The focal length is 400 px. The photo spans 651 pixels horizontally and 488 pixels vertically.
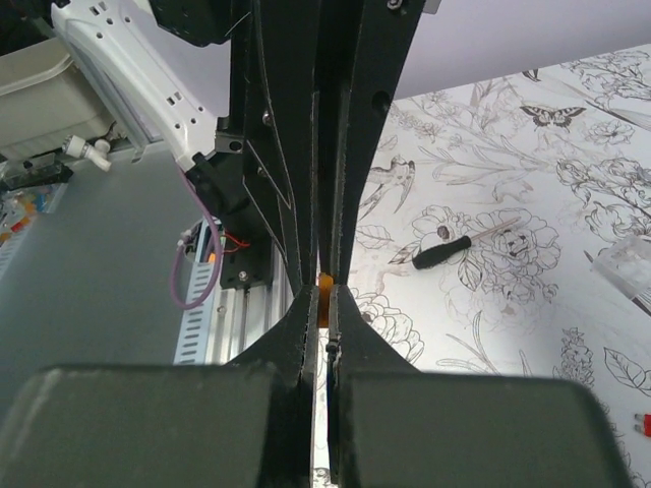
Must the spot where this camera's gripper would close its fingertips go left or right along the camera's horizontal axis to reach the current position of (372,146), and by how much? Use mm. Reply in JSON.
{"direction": "right", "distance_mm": 23}

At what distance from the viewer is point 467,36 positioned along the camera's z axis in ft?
2.23

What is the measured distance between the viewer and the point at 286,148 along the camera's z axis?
0.484 ft

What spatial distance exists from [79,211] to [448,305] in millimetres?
654

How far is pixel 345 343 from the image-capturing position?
0.09 meters

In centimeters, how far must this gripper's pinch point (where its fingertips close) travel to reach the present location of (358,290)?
34.0

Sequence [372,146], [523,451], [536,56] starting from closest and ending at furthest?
[523,451] < [372,146] < [536,56]

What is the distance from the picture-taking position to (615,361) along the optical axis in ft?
1.22

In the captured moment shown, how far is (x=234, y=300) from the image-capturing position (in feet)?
1.68

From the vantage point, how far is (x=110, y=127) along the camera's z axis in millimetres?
820

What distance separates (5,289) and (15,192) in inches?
10.33

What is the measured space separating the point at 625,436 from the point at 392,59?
14.68 inches

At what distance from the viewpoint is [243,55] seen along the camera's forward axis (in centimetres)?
16.8

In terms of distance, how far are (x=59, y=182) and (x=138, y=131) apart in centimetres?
18.3

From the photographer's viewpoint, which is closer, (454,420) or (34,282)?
(454,420)

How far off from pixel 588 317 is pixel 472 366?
0.426 ft

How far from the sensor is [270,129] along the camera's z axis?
17.7 cm

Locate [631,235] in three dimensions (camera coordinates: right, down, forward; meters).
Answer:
(0.345, -0.013, 0.451)

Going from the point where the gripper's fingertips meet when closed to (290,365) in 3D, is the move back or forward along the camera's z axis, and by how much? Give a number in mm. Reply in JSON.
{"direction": "back", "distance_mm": 74}

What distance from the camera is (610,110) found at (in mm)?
588

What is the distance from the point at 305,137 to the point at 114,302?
0.52 metres

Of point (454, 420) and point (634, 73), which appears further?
point (634, 73)

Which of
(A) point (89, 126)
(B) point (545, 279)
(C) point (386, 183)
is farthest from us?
(A) point (89, 126)

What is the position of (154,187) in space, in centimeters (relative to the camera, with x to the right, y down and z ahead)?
(-31.1, -10.5, 70.9)

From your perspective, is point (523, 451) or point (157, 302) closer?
point (523, 451)

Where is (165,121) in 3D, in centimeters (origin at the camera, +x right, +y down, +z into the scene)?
(-17.7, -13.5, 43.0)

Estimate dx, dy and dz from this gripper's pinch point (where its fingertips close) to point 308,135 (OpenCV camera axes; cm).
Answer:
(-0.2, -5.9, 0.0)
